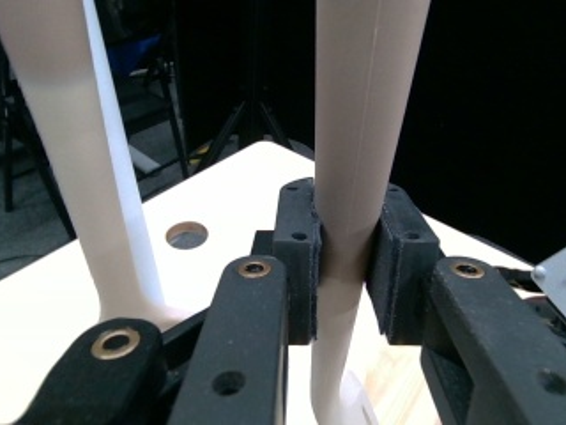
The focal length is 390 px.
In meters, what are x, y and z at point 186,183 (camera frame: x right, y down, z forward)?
(-0.136, -0.041, 0.560)

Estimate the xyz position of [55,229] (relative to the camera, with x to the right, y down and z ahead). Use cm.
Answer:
(-77.0, 5.8, 136.6)

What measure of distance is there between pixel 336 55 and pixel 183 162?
136.3cm

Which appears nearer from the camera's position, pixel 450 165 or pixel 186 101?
pixel 450 165

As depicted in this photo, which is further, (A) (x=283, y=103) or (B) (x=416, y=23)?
(A) (x=283, y=103)

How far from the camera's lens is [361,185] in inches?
3.23

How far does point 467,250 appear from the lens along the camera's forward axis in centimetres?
49.4

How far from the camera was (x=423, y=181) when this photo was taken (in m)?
1.30

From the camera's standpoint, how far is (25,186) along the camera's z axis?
1.52m

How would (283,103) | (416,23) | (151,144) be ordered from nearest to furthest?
(416,23), (283,103), (151,144)

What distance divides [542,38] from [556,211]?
477 millimetres

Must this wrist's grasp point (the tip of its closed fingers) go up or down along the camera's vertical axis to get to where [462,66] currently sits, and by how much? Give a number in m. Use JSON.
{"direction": "up", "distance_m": 0.415}

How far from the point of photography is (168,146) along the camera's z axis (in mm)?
1781

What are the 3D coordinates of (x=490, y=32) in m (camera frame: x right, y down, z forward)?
(0.543, -0.469, 0.957)

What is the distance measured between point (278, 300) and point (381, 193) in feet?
0.12

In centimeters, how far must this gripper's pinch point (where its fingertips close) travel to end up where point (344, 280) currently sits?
1.9

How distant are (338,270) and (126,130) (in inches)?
45.54

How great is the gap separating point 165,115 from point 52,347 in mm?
988

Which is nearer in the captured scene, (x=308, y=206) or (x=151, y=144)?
(x=308, y=206)

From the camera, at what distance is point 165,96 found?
1251 millimetres

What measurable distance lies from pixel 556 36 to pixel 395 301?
3.582 ft

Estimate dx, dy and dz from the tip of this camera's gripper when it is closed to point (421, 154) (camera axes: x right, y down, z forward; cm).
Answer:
(44.9, -19.5, 114.6)

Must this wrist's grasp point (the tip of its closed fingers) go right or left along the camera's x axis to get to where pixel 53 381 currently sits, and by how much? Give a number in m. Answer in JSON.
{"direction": "left", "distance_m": 0.050}

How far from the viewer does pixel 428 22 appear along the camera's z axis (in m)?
1.06

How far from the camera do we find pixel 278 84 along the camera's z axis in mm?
1504

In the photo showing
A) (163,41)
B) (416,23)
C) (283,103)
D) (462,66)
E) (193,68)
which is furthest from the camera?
(283,103)

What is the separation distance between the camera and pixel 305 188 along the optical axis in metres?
0.11
